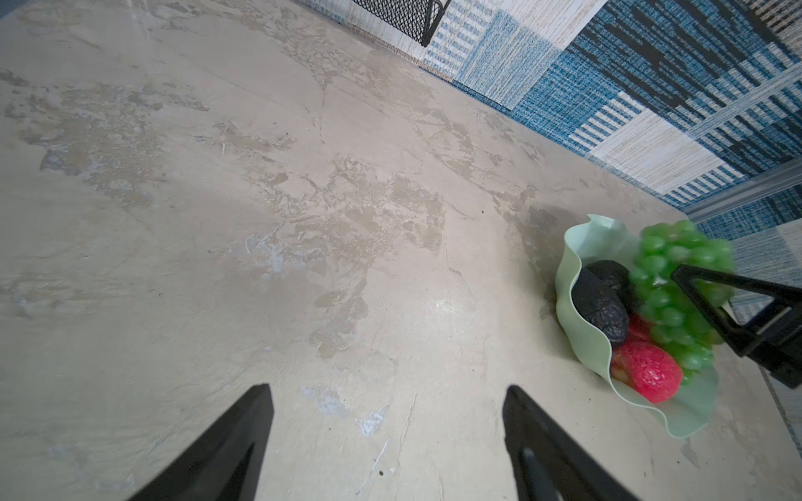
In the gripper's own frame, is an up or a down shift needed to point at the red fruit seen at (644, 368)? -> down
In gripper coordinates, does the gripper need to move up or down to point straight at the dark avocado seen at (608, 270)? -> down
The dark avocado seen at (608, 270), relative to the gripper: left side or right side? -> right
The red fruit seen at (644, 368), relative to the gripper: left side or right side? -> right
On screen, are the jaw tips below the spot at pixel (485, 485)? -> nope
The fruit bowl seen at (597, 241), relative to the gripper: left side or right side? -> right
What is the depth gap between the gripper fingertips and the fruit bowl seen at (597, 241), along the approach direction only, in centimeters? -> around 26.6 centimeters
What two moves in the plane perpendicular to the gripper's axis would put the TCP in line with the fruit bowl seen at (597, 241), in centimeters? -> right 28.2 centimeters; down 7.6 centimeters
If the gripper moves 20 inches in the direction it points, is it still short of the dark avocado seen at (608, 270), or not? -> nope
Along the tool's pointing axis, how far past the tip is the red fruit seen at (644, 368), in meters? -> around 0.138 meters
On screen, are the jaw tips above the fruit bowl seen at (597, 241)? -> nope
